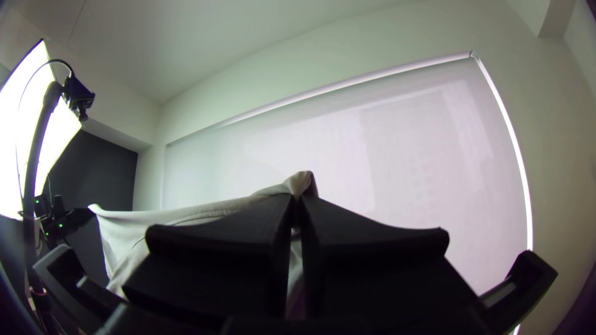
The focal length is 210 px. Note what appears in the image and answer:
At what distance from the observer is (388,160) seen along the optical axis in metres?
0.68

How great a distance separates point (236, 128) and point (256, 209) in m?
0.98

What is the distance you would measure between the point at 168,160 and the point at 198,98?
0.46 metres

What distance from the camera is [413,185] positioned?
616 millimetres

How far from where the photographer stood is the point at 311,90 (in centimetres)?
84.9

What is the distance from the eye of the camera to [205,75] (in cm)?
121.6

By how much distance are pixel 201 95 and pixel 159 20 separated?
547mm

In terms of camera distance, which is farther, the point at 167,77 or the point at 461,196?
the point at 167,77

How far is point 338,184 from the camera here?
2.386ft

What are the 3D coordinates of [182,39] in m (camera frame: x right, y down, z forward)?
(-0.627, -0.559, 0.948)

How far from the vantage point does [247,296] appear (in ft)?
0.10

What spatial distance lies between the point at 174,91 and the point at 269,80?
0.84 metres

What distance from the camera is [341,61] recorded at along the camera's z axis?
0.82 m

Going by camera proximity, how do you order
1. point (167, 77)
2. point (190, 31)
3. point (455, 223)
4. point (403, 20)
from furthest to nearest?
point (167, 77) > point (190, 31) > point (403, 20) > point (455, 223)

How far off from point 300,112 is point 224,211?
0.76 metres

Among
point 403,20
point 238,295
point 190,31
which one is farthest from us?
point 190,31

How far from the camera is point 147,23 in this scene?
2.632ft

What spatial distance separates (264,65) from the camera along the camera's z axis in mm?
1014

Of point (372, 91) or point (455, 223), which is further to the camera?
point (372, 91)

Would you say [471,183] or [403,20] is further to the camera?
[403,20]

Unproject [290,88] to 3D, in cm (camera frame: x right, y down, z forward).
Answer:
(-2.9, -22.8, 89.7)

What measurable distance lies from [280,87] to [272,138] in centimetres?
23.0

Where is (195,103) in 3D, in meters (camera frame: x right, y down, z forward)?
(-0.630, -0.239, 1.214)
